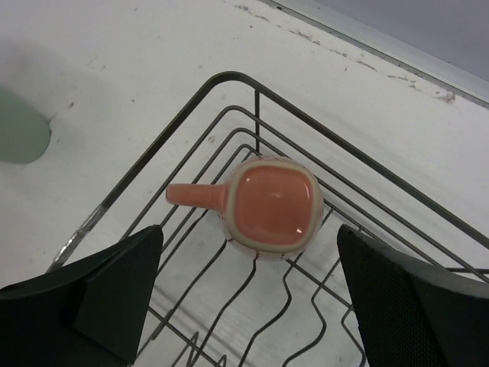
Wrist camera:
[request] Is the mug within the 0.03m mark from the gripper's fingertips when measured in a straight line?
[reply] Yes.
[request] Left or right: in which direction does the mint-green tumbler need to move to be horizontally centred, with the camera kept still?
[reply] Right.
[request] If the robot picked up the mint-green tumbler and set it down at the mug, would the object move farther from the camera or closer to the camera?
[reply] Closer.
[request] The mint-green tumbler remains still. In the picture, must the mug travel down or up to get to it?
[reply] Up.
